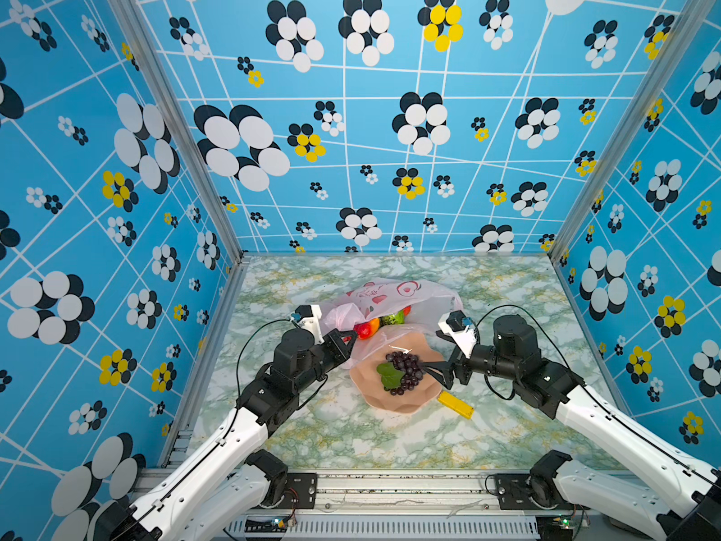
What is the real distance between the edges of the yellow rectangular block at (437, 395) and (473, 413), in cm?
10.0
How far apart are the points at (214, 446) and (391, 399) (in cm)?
47.8
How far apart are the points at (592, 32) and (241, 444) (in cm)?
109.0
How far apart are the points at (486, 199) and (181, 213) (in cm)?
93.5
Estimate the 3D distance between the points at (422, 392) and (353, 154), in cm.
70.0
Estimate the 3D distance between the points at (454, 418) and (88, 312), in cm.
83.6
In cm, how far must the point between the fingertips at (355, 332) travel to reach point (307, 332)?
18.5
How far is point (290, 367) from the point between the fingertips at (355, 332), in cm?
23.0
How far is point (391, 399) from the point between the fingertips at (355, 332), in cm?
23.4
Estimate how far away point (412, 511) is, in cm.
73.3
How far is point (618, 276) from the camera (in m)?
0.947
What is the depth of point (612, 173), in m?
0.964
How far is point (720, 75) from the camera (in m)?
0.663
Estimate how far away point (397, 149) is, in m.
0.966
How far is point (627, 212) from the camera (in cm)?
92.3
